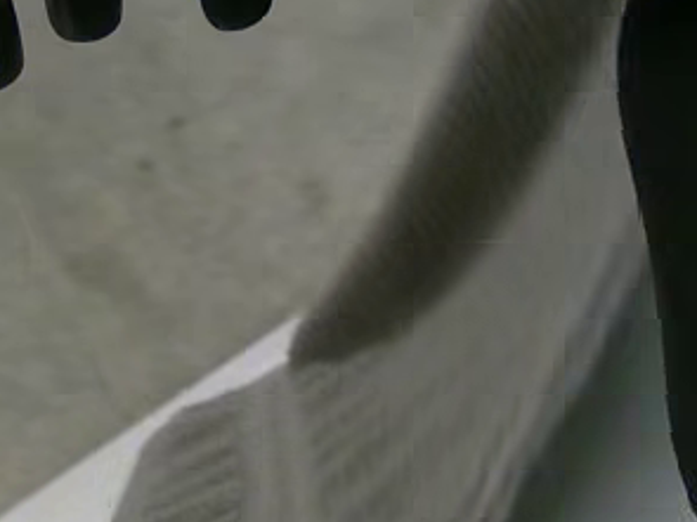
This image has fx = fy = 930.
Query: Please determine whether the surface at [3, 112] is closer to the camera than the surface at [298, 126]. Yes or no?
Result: yes
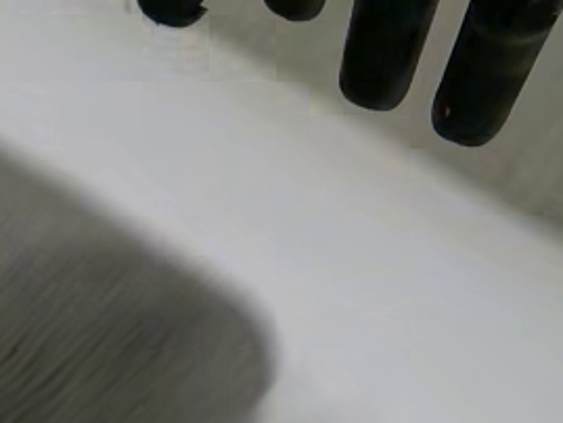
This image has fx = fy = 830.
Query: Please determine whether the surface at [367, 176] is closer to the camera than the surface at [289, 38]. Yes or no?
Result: yes
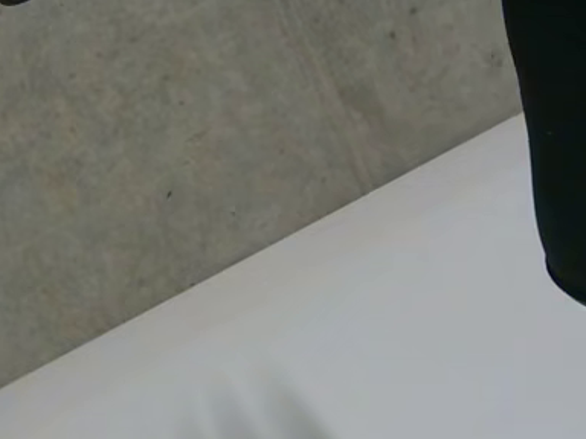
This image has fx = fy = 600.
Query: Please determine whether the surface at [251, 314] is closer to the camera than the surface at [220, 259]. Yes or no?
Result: yes
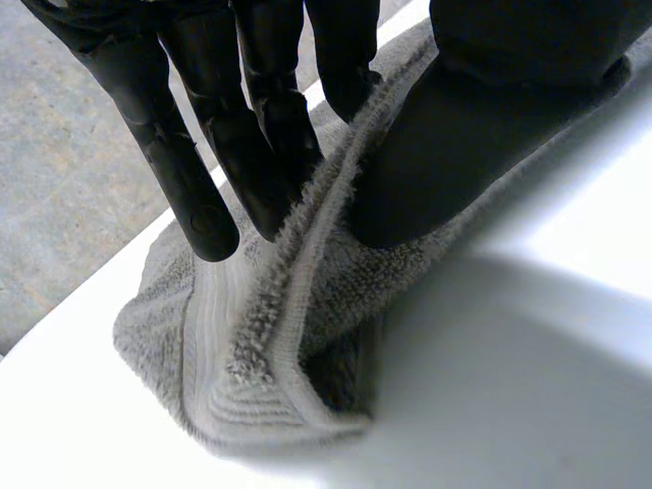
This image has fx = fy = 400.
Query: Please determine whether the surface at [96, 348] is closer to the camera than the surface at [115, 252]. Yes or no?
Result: yes
